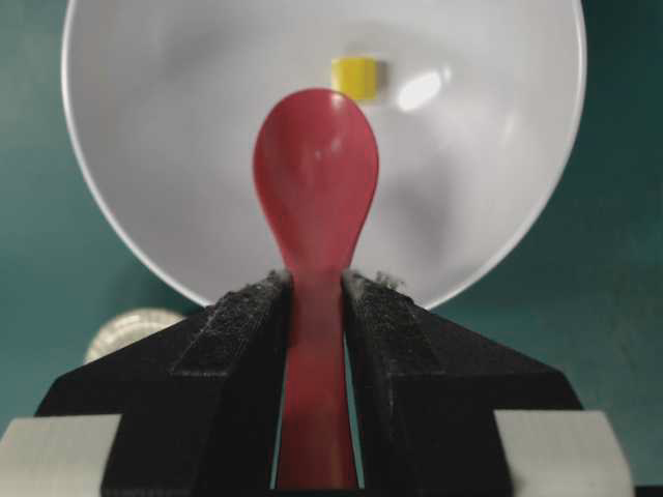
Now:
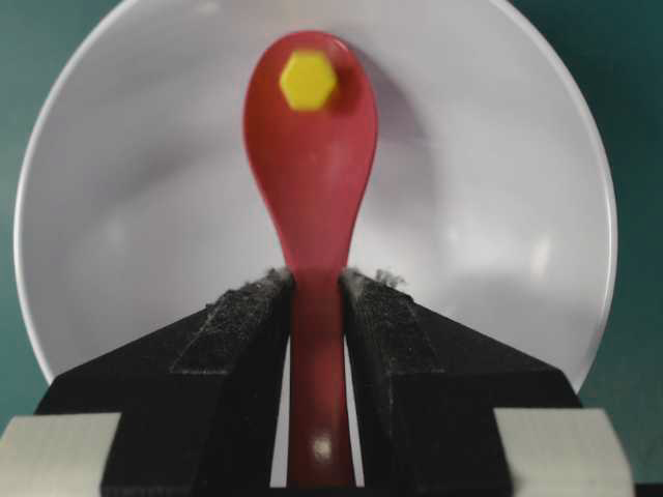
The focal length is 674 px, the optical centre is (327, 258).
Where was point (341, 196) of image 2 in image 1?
moved
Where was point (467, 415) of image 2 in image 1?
on the gripper
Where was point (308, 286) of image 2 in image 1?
moved
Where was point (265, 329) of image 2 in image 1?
on the gripper
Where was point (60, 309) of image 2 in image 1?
[106, 105]
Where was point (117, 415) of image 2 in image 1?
on the gripper
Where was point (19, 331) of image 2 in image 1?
[63, 153]
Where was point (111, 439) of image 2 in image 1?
on the gripper
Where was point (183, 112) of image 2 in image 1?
out of view
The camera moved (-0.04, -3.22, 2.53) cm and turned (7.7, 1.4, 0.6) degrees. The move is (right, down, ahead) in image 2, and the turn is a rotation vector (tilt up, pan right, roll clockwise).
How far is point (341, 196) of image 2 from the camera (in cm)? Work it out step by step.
Match in image 1: it moved, so can't triangulate
Depth by eye ~ 16.1 cm
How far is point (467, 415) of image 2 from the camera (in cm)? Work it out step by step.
Match in image 1: it moves with the camera, so can't triangulate
Depth by eye ~ 7.7 cm
